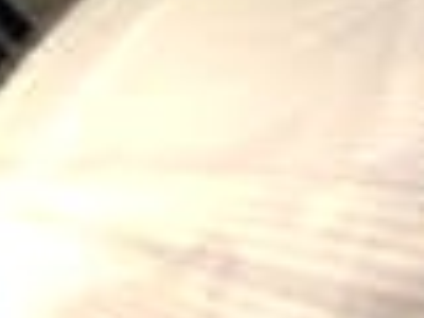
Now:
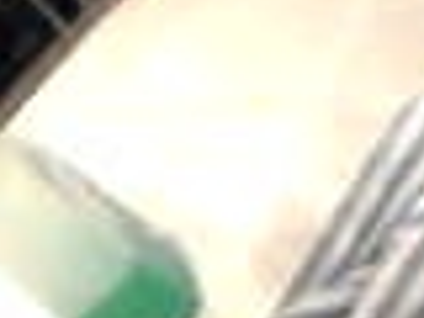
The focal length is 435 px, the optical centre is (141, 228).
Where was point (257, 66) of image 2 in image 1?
[267, 72]
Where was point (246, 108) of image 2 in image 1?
[263, 152]
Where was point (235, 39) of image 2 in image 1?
[220, 37]
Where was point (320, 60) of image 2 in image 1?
[396, 53]
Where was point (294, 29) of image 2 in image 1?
[320, 9]
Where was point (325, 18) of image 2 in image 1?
out of view
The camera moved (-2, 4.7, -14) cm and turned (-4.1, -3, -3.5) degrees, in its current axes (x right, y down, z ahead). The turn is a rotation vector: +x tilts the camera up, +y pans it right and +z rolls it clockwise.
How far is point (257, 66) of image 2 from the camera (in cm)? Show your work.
In image 1: (267, 72)
Lens distortion: too large to triangulate
Estimated depth ≈ 30.3 cm
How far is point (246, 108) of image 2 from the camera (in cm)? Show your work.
In image 1: (263, 152)
Lens distortion: too large to triangulate
Estimated depth ≈ 27.4 cm
